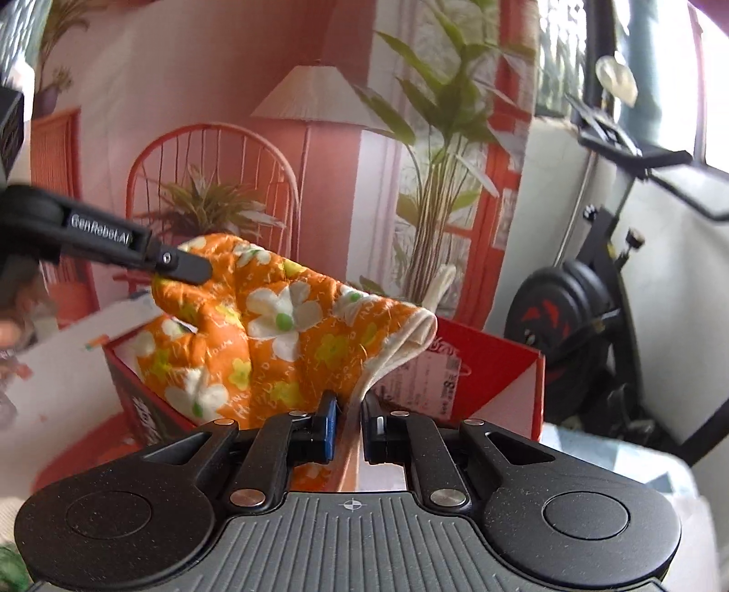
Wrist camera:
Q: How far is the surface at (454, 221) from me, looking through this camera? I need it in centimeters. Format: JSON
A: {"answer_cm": 73.9}
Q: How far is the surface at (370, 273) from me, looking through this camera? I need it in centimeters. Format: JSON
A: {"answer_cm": 78.9}
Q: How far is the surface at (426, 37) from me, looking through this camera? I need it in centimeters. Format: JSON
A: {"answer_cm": 52.6}
